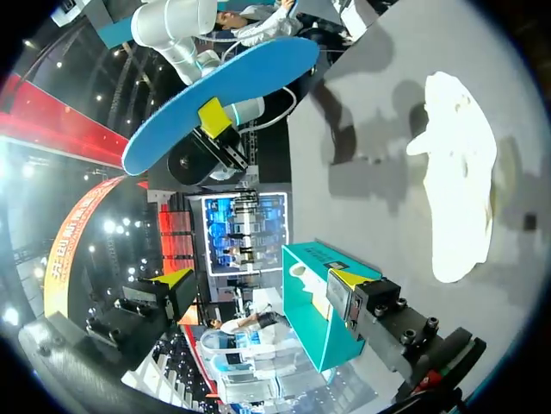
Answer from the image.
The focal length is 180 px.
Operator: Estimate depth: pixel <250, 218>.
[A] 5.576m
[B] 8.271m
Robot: A
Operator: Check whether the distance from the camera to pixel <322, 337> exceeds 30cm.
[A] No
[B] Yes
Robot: B
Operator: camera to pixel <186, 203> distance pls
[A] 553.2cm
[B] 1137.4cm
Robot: A
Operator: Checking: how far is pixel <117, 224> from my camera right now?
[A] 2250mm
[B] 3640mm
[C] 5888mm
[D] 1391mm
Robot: B
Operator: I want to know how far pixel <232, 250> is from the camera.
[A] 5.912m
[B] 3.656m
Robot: A
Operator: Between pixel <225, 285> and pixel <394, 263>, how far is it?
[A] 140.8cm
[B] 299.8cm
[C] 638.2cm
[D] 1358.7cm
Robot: C
